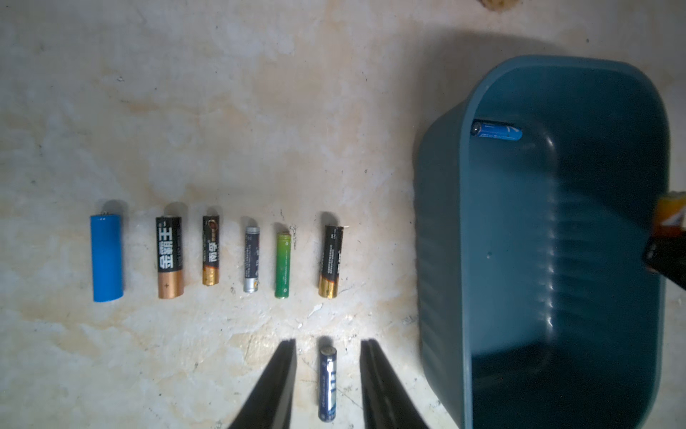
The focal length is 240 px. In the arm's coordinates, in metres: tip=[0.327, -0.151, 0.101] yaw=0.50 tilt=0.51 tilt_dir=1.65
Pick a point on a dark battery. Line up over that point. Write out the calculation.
Dark battery: pixel (334, 231)
Spot straight below the gripper: (309, 286)
Gap right in the image ≈ 0.017 m
Gap up in the image ≈ 0.039 m
Image right, in the arm's axes = (cos(yaw), sin(yaw)) = (cos(0.50), sin(0.50)) = (0.878, 0.479)
Image up, in the arm's axes = (-sin(yaw), cos(yaw)) = (-0.479, 0.878)
Move = gap right * image right + gap up * image up = 0.017 * (0.878, 0.479) + 0.039 * (-0.479, 0.878) = (-0.004, 0.042) m
Goal = tip + move = (0.327, -0.151) + (-0.004, 0.042) = (0.323, -0.109) m
Distance to move = sqrt((-0.004)^2 + 0.042^2) = 0.042 m
Already lined up (within 0.02 m)? 0.042 >= 0.02, so no
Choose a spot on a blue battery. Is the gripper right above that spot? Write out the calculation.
Blue battery: pixel (105, 224)
Spot straight below the gripper: (309, 286)
Gap right in the image ≈ -0.120 m
Gap up in the image ≈ 0.046 m
Image right, in the arm's axes = (cos(yaw), sin(yaw)) = (cos(0.50), sin(0.50)) = (0.878, 0.479)
Image up, in the arm's axes = (-sin(yaw), cos(yaw)) = (-0.479, 0.878)
Move = gap right * image right + gap up * image up = -0.120 * (0.878, 0.479) + 0.046 * (-0.479, 0.878) = (-0.127, -0.017) m
Goal = tip + move = (0.327, -0.151) + (-0.127, -0.017) = (0.200, -0.168) m
Distance to move = sqrt((-0.127)^2 + (-0.017)^2) = 0.128 m
Lined up (within 0.02 m)? 0.128 >= 0.02, so no
